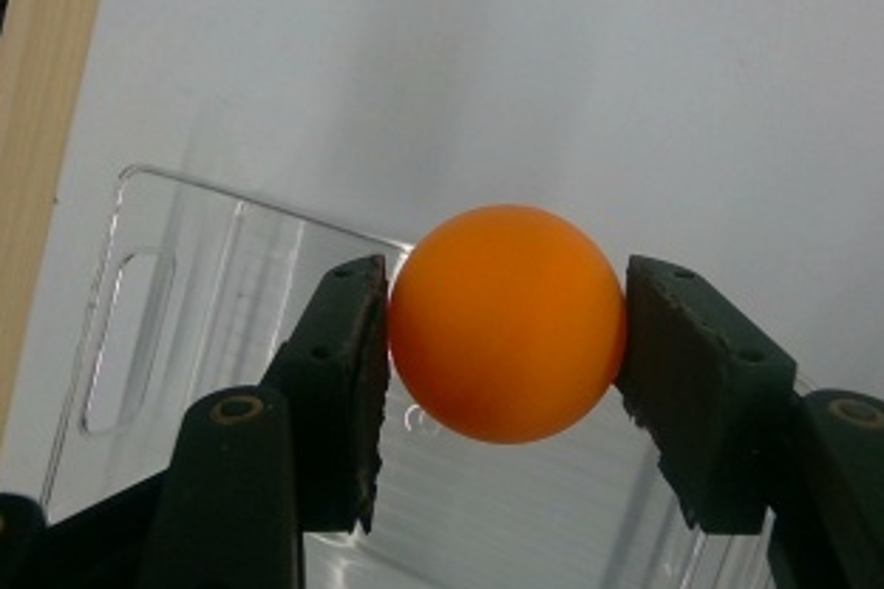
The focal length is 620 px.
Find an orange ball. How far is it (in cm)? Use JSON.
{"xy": [505, 318], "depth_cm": 8.4}
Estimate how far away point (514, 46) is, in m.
0.278
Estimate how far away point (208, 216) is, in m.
0.329
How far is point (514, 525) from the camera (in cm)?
28.0
